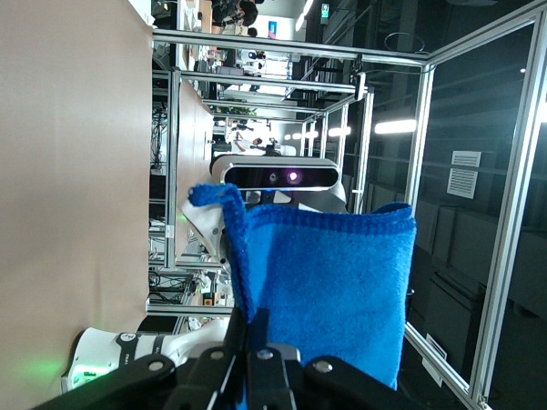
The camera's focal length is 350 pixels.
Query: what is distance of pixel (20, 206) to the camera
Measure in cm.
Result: About 61.7 centimetres.
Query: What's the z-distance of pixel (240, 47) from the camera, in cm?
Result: Maybe 139.7 centimetres.
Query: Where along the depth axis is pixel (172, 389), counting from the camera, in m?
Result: Its depth is about 0.107 metres.
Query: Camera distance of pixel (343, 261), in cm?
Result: Around 17.2 centimetres.
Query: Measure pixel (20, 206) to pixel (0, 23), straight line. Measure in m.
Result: Best guess: 0.297 metres.
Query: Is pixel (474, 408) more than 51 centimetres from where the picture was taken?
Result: yep
